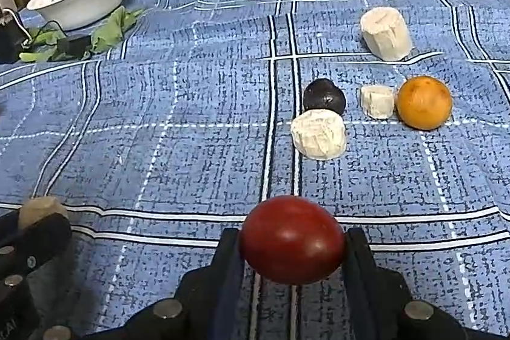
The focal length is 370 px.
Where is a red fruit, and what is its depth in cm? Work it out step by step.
Position in the image: (293, 243)
Opposite edges: (246, 218), (338, 265)
Size in pixels = sqrt((338 - 246)**2 + (265 - 218)**2) = 103 px
Real size ~ 3.1 cm
Depth = focal length * real size / size in pixels = 370 * 3.1 / 103 = 11.1 cm
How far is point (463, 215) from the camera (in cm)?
16.0
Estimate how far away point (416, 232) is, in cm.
15.7
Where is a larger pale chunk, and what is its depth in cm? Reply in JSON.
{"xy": [384, 26], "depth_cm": 24.8}
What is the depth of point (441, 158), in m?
0.187
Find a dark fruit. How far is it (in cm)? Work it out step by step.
Position in the image: (323, 95)
Opposite edges: (304, 92), (345, 98)
Size in pixels = sqrt((345 - 304)**2 + (98 - 92)**2) = 41 px
Real size ~ 2.4 cm
Depth = focal length * real size / size in pixels = 370 * 2.4 / 41 = 21.7 cm
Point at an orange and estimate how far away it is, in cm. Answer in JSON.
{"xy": [424, 103], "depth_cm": 19.2}
